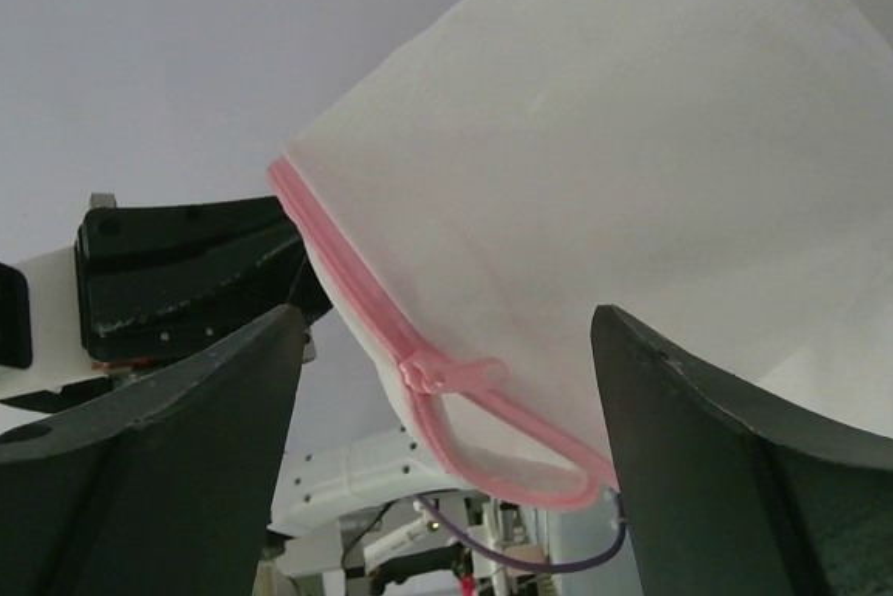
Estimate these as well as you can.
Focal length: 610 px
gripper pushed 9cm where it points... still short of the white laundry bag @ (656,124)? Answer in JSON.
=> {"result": false}
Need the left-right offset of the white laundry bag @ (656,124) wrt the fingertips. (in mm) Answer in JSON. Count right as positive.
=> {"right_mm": 57}
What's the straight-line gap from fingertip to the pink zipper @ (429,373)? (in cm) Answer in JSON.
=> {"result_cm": 1.5}
